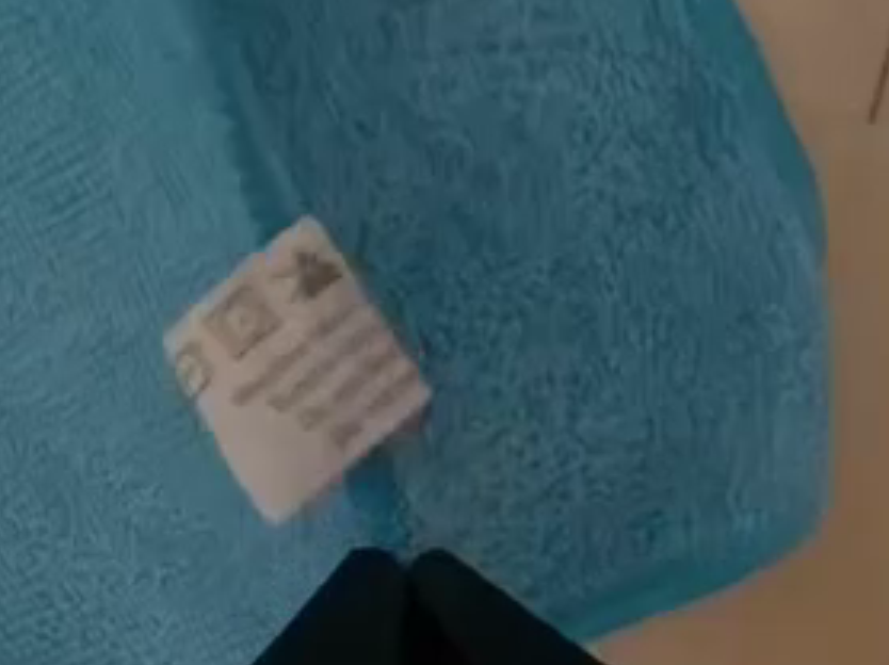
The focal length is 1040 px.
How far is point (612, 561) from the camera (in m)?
0.139
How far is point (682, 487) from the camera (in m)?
0.136
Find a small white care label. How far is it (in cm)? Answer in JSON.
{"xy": [298, 369], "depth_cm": 13.1}
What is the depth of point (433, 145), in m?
0.133
